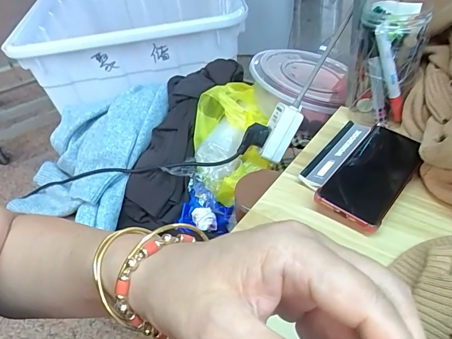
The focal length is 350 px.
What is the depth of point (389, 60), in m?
0.454
